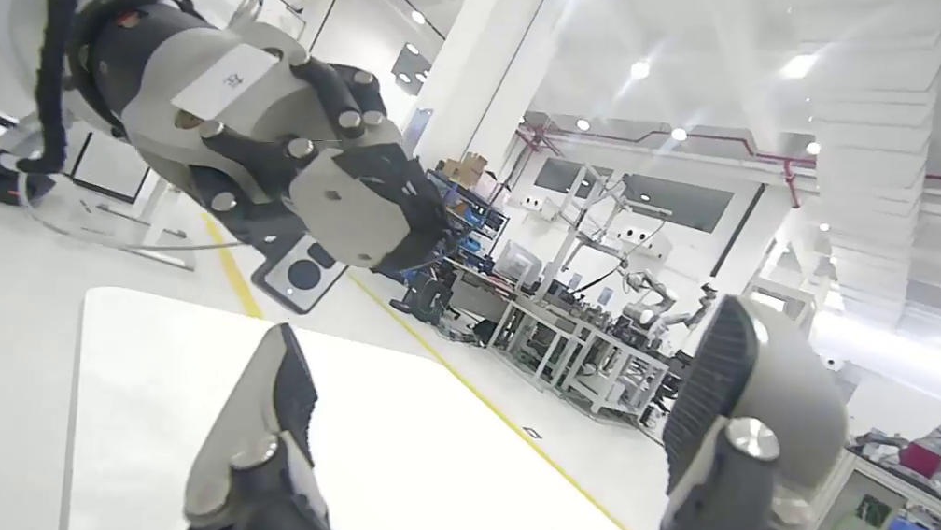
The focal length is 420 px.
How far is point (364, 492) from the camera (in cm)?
40.3
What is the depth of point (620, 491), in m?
2.703
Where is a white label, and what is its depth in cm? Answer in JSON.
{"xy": [247, 63], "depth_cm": 16.4}
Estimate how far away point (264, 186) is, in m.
0.148
